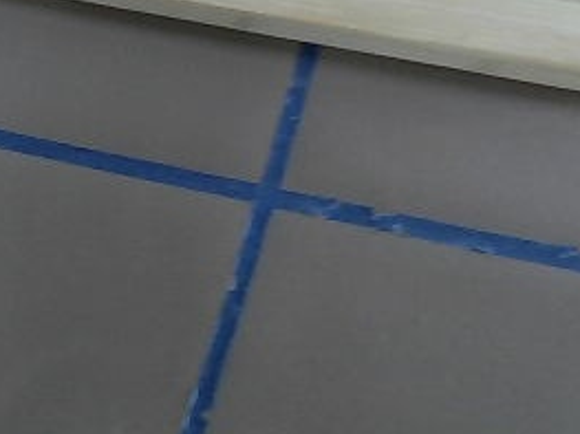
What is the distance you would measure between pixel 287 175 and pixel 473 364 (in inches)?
4.65

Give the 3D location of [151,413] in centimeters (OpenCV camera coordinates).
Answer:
(-5.9, 8.3, 43.3)

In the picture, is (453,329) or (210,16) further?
(210,16)

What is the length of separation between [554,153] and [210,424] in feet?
0.636

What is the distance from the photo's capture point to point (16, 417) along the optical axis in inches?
17.18

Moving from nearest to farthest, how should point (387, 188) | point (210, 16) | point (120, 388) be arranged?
point (120, 388) → point (387, 188) → point (210, 16)

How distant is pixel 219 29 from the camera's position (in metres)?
0.508

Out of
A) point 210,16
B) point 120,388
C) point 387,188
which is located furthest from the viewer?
point 210,16

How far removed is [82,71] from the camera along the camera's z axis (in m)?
0.505

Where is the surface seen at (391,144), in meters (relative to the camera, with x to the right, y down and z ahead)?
(0.046, -0.034, 0.475)

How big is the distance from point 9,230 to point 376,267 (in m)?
0.171

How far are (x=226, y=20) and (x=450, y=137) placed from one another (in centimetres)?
12.4

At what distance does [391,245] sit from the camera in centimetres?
45.5

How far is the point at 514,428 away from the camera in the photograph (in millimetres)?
420

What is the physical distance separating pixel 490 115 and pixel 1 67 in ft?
0.800

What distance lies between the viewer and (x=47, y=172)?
0.484m

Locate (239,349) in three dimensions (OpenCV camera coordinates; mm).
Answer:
(-22, 57, 441)

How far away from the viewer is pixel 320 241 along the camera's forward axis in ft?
1.504

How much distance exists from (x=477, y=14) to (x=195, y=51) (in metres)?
0.137

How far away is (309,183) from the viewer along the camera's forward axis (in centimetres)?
47.0

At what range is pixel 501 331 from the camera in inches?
17.17

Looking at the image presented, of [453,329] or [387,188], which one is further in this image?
[387,188]
